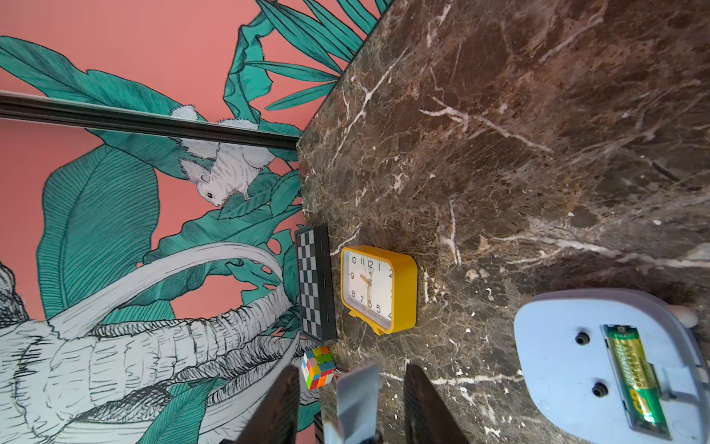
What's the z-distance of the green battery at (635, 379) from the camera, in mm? Approx. 160 mm.
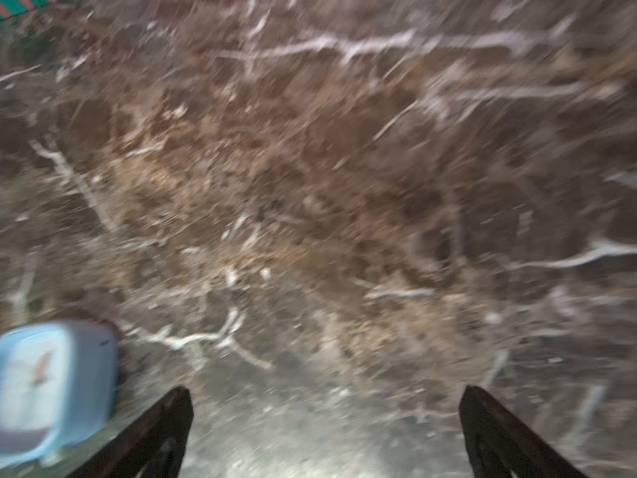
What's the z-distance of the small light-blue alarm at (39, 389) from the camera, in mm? Approx. 206 mm.
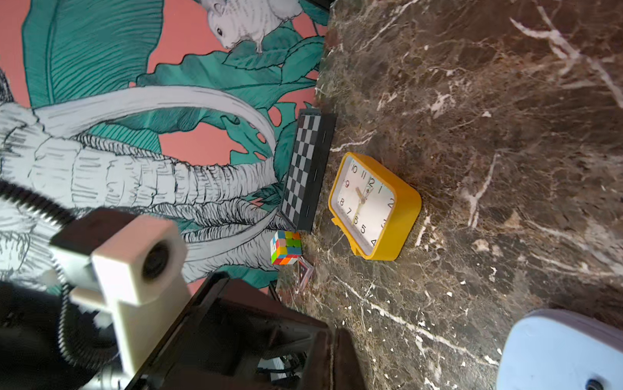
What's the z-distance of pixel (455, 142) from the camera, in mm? Approx. 277 mm.
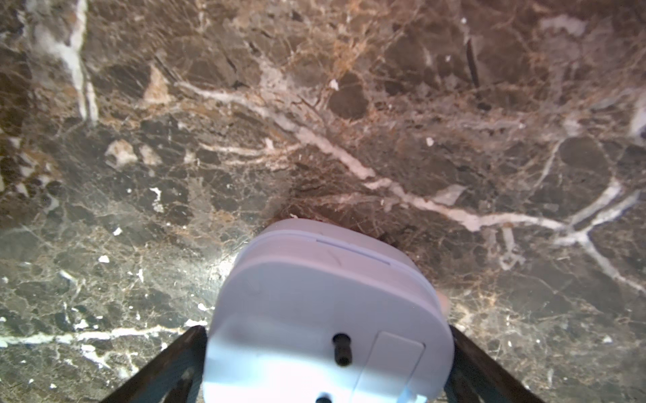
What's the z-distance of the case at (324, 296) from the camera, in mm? Approx. 76 mm.
